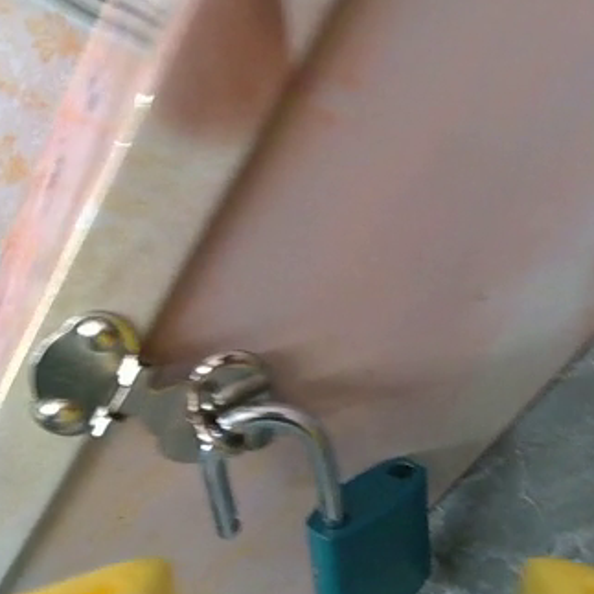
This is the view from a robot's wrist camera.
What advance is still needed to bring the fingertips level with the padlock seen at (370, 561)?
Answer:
2.2 cm
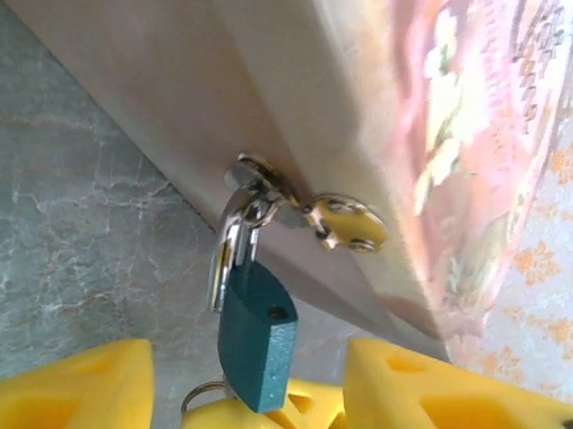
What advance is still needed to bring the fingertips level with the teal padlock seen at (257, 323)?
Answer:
1.2 cm
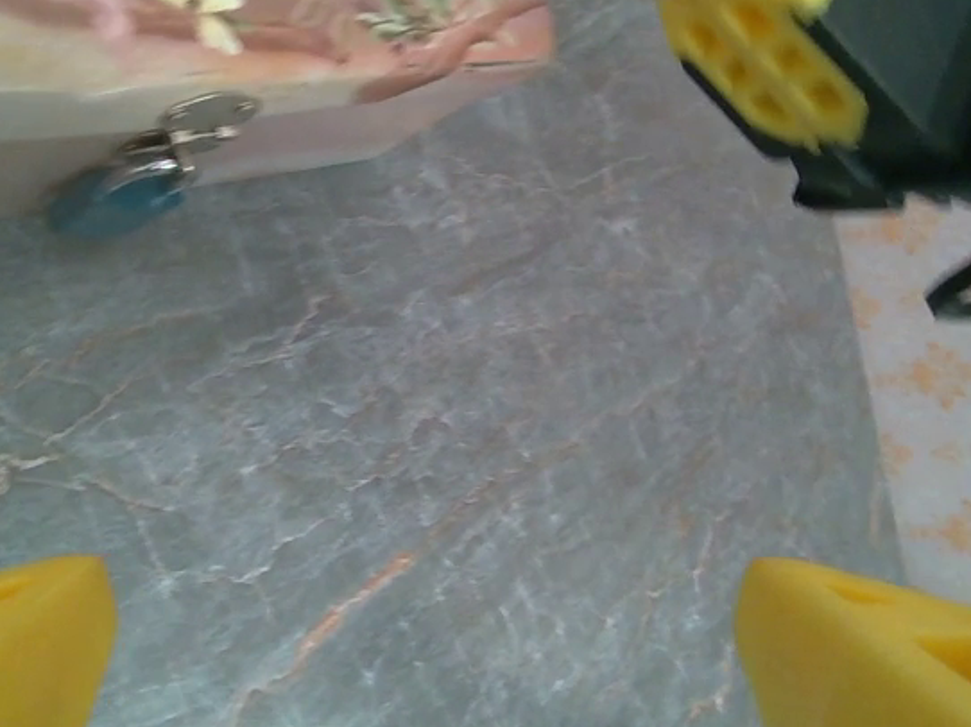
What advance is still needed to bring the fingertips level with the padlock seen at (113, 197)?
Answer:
9.0 cm
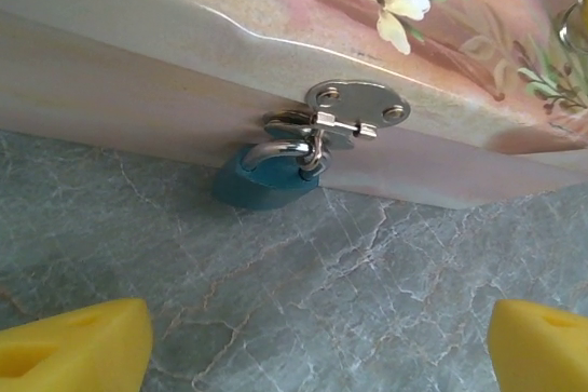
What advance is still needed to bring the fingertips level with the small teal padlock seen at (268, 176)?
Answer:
2.8 cm
